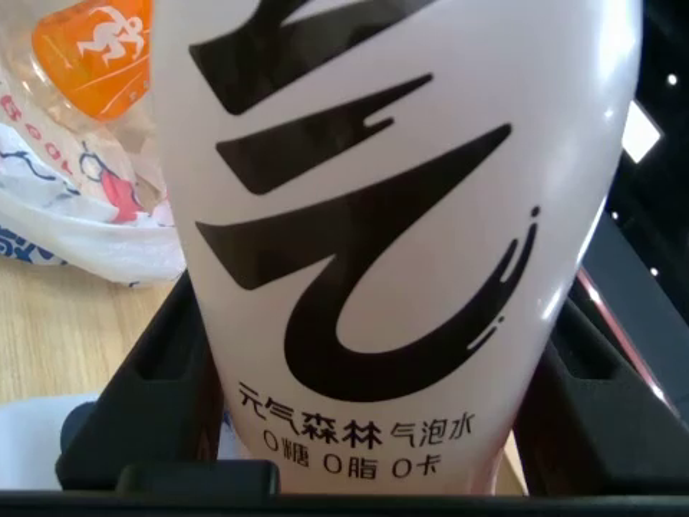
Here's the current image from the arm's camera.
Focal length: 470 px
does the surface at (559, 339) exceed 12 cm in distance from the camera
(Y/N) N
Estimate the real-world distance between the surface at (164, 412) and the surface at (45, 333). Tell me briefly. ~17.2 cm
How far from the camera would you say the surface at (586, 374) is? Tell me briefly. Somewhere near 8.6 cm.
